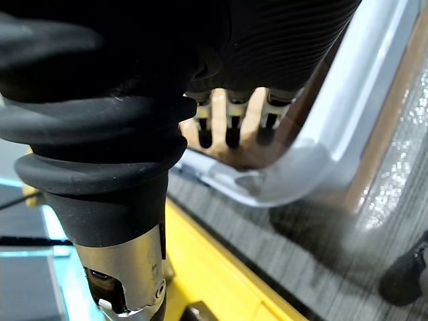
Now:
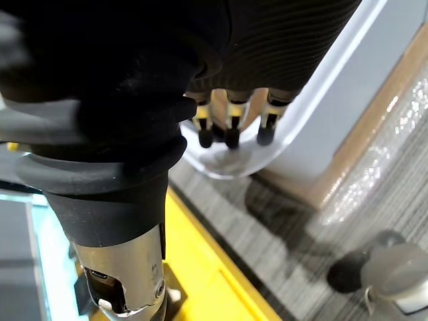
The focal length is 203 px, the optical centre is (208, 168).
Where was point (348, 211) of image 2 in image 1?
[385, 214]
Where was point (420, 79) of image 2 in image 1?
[425, 66]
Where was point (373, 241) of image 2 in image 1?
[422, 242]
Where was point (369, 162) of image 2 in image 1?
[395, 158]
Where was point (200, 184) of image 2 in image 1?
[220, 209]
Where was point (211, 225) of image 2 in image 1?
[239, 250]
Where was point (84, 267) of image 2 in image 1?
on the gripper
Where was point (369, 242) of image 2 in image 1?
[417, 244]
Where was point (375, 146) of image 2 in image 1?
[397, 140]
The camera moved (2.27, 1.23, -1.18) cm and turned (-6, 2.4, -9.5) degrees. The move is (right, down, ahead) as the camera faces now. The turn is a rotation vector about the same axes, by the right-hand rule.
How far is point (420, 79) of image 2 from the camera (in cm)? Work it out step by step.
In image 1: (425, 66)
Lens distortion: too large to triangulate
Depth ≈ 47.3 cm
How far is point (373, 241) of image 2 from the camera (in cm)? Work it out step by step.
In image 1: (422, 242)
Lens distortion: too large to triangulate
Depth ≈ 47.3 cm
